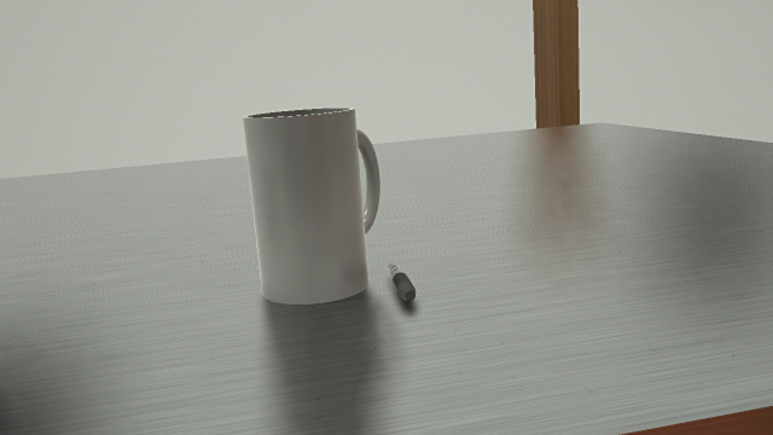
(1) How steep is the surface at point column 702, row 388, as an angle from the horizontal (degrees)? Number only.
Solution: 0
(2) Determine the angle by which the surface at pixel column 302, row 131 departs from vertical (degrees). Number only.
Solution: 0
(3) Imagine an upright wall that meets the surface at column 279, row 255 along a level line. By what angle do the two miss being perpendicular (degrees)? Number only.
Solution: 90
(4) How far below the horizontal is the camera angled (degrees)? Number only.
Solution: 12
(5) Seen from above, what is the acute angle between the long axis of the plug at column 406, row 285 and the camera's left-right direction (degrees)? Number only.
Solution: 81
